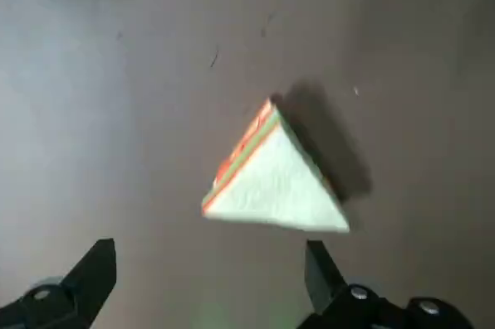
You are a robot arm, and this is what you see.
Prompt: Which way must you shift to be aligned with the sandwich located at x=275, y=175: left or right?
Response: Right.

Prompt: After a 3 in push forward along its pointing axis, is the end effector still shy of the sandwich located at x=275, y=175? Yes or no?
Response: Yes.

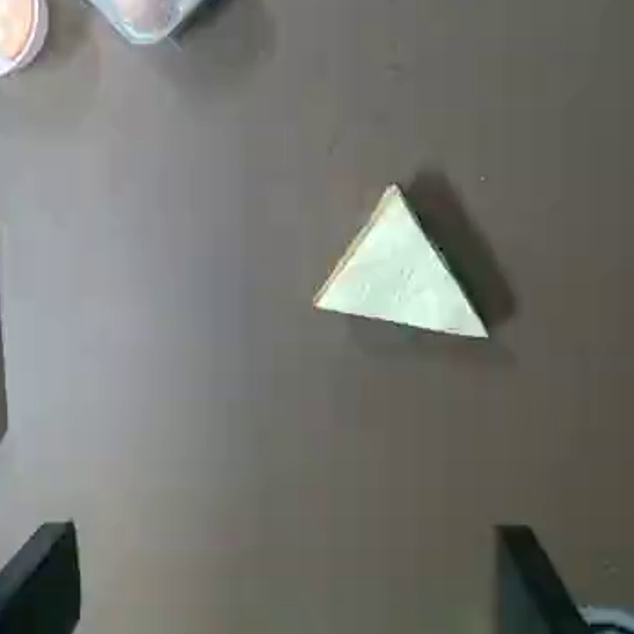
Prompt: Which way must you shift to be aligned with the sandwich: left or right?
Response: Right.

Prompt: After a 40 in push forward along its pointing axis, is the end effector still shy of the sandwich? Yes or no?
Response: No.

